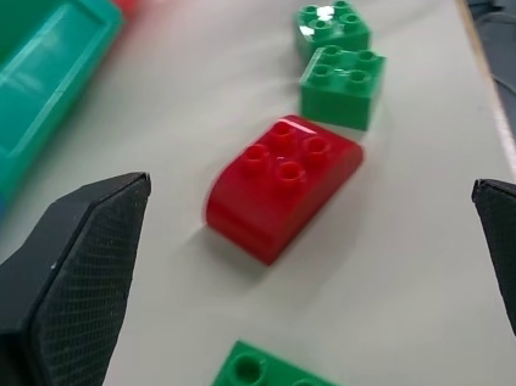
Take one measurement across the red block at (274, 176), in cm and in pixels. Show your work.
Actual span ≈ 3.5 cm
Edge pixels: (244, 149), (315, 213)
Span in pixels = √((315 - 244)² + (213 - 149)²) = 96 px
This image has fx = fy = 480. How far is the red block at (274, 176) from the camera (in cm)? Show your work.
Distance from the camera = focal length × actual span / span in pixels = 480 × 3.5 / 96 = 17.5 cm
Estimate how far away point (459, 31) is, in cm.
26.5
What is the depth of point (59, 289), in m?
0.06
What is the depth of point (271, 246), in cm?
16.3
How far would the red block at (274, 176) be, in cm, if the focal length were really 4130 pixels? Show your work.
Distance from the camera = focal length × actual span / span in pixels = 4130 × 3.5 / 96 = 150.6 cm
